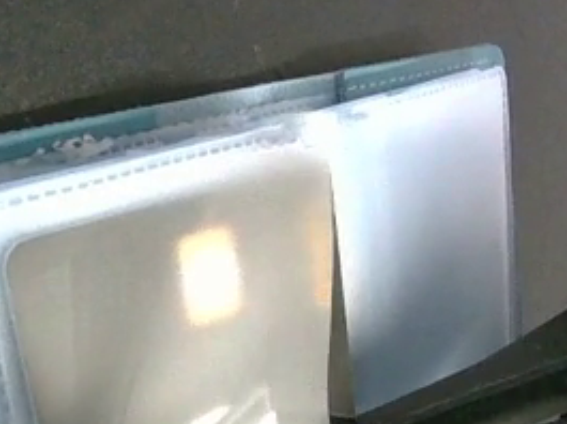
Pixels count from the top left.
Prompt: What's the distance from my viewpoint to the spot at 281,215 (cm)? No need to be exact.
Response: roughly 12 centimeters

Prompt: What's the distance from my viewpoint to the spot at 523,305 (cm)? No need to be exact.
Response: roughly 23 centimeters

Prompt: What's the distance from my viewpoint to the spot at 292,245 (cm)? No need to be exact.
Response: roughly 12 centimeters

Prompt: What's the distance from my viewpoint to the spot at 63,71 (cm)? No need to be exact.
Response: roughly 10 centimeters

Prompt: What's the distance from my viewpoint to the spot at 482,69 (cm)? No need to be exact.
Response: roughly 17 centimeters

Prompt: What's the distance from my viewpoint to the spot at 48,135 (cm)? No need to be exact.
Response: roughly 10 centimeters

